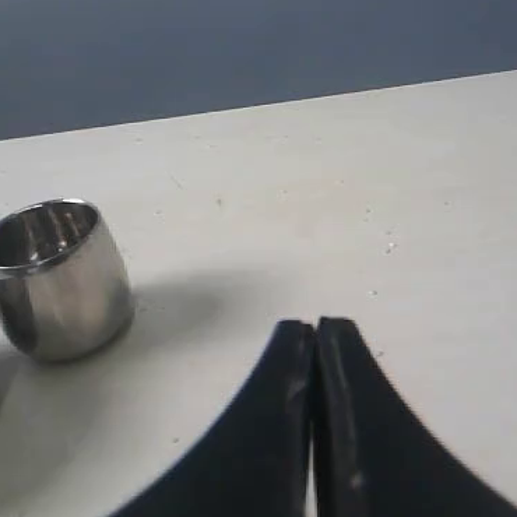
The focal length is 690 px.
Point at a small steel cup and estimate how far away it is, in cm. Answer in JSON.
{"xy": [57, 280], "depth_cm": 36.8}
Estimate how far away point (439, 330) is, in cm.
38.6
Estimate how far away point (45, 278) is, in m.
0.366
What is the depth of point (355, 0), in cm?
89.4
